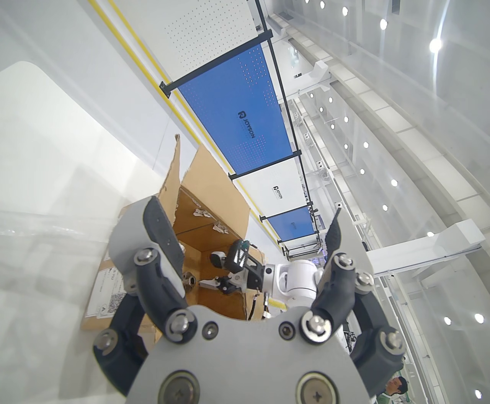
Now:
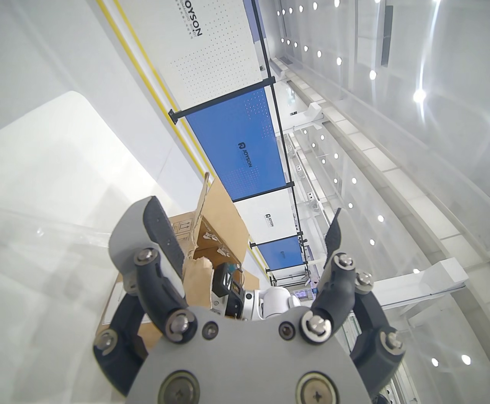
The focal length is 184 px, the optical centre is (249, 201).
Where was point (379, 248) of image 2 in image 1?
[392, 213]
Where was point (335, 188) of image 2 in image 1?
[345, 154]
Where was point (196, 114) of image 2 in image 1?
[189, 83]
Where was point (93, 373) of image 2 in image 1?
[82, 367]
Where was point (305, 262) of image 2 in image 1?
[317, 231]
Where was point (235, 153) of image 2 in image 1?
[236, 124]
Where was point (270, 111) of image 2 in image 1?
[270, 73]
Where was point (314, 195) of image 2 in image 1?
[324, 164]
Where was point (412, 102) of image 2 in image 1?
[427, 53]
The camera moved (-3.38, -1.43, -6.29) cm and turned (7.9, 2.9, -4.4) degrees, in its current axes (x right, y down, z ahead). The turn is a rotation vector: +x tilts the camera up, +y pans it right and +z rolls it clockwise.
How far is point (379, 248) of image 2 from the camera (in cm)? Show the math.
Same point in image 1: (392, 213)
Lens distortion: small
Corrected for the turn = (392, 213) rotated by (-7.9, -2.9, 4.4) degrees = (378, 248)
Shift in x = 378 - 379 = -1 px, too small to triangulate
Estimated depth ≈ 560.3 cm
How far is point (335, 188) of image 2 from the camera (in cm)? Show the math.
Same point in image 1: (345, 154)
Lens distortion: small
Corrected for the turn = (345, 154) rotated by (-7.9, -2.9, 4.4) degrees = (334, 188)
Shift in x = 334 - 335 = -1 px, too small to triangulate
Estimated depth ≈ 688.9 cm
